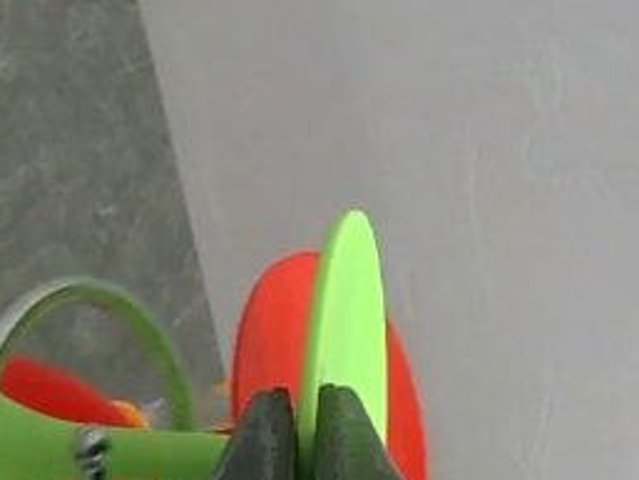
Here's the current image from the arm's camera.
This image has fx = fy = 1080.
Prompt: Need to know if pixel x=421, y=297 is further from the camera than pixel x=6, y=446. (Y/N)
Response: Y

Prompt: Estimate depth: pixel x=458, y=48.
Response: 88.1 cm

Prompt: Tell me which of pixel x=602, y=26 and pixel x=48, y=329 is more distant from the lens.
Response: Pixel x=602, y=26

Prompt: What is the distance between the camera and pixel x=140, y=152?
Response: 87.0 cm

Prompt: how far away is pixel x=496, y=98 from the camera in this shot
Response: 87.6 cm

